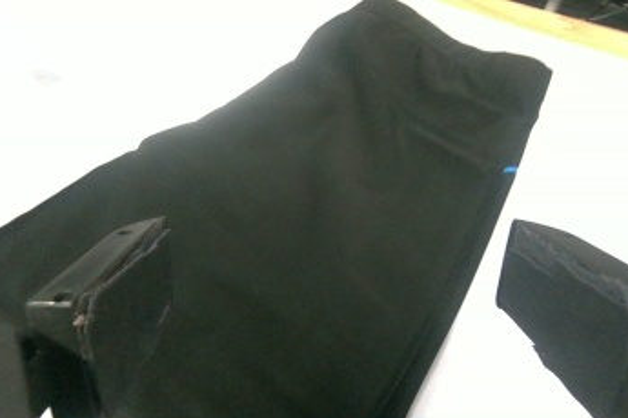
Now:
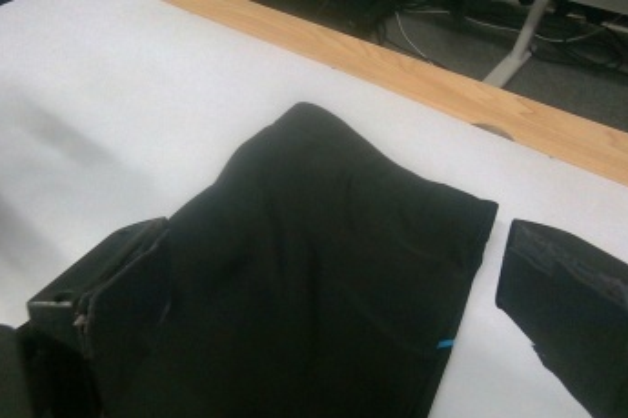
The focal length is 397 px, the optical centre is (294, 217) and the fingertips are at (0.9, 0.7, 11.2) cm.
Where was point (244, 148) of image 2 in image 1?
[321, 31]
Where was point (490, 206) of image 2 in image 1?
[546, 70]
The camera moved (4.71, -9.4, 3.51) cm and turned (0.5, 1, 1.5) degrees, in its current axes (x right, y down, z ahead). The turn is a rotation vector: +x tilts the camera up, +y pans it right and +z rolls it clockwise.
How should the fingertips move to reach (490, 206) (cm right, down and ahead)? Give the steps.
Match in image 1: (546, 70)
Lens distortion: small
Without the rotation = (546, 70) rotated by (-0.5, -1, -1.5) degrees = (532, 69)
Parallax in y = 69 - 206 = -137 px
Pixels from centre = 69 - 217 = -148 px
Depth = (focal length * move down - pixels from centre * move ahead) / parallax = (397 * (-9.4) - (-148) * 3.51) / (-137) = (-3731.8 - (-519.48)) / (-137) = -3212.32 / (-137) = 23.4 cm
Right of the camera = (x - centre x) * depth / focal length = (490 - 294) * 23.4 / 397 = 11.6 cm
Down from the camera = (y - centre y) * depth / focal length = (206 - 217) * 23.4 / 397 = -0.6 cm
From the fingertips = (right, down, depth) - fingertips = (11.6, -0.6, 23.4) - (0.9, 0.7, 11.2) = (10.7, -1.3, 12.2) cm
Would closing now pinch that exact spot? no
